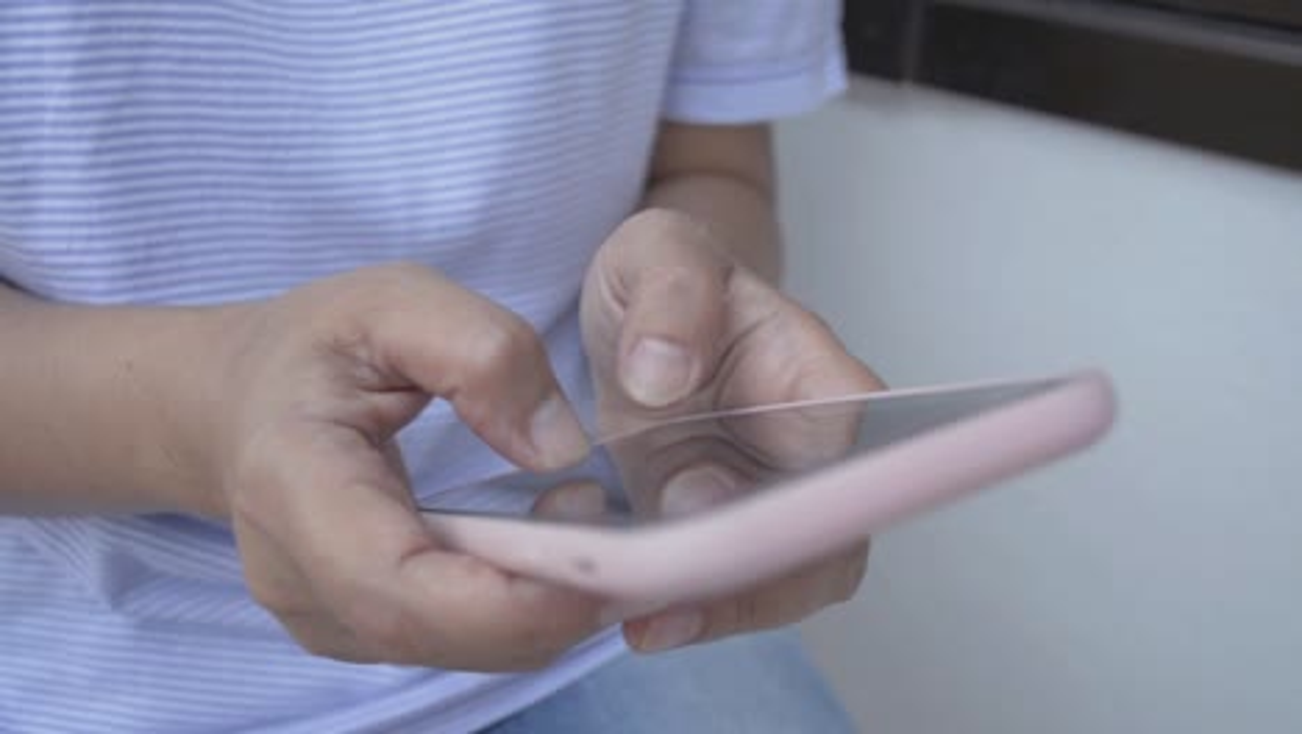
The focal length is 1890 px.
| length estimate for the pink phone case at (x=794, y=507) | 14.1 centimeters. |
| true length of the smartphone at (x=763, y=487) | 14.9 centimeters. |
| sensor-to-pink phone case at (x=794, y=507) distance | 38.6 centimeters. |
